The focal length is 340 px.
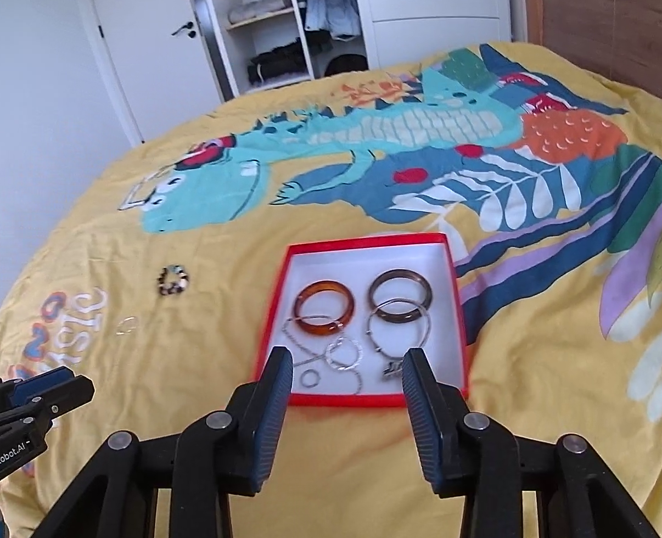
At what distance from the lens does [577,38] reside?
2.396ft

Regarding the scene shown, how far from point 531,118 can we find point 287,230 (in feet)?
1.869

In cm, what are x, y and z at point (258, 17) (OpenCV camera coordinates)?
(-36.8, -122.1, 128.8)

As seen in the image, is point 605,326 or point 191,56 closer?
point 605,326

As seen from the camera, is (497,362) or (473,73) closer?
(497,362)

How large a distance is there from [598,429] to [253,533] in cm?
33.1

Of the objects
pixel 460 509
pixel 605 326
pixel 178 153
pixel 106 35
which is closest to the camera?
pixel 460 509

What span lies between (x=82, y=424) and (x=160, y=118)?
2.302 metres

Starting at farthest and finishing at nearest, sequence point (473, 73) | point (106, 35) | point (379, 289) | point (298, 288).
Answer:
point (106, 35), point (473, 73), point (298, 288), point (379, 289)

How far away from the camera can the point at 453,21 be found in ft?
3.921

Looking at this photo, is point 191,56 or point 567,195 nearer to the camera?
point 567,195

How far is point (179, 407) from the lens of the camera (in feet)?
1.138

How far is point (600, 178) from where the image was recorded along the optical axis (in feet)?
1.297

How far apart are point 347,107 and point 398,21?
0.793m

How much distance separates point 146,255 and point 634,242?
0.800 meters

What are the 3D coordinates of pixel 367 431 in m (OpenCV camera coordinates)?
(0.033, 0.150, 0.288)

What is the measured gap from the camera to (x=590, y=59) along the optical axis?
714 millimetres

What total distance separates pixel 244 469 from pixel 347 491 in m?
0.238

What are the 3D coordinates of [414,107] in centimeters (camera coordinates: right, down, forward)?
(20.9, -41.3, 78.0)

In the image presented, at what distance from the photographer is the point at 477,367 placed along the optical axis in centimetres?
29.3

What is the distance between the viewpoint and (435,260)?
1.332 ft

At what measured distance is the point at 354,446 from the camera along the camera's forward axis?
11.05 inches

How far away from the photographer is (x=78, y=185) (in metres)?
1.665
